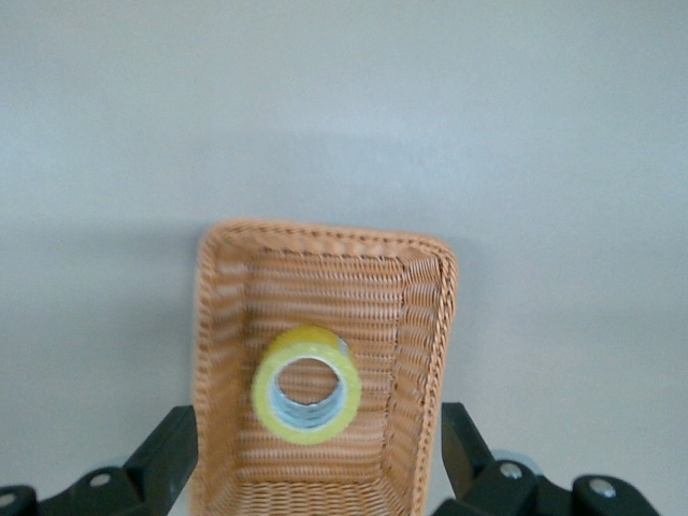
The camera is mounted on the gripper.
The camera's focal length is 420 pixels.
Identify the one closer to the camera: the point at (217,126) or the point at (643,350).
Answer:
the point at (217,126)
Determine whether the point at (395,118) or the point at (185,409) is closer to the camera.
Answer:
the point at (185,409)
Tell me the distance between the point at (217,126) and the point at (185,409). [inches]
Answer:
13.3 inches
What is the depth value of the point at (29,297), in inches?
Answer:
17.2 inches
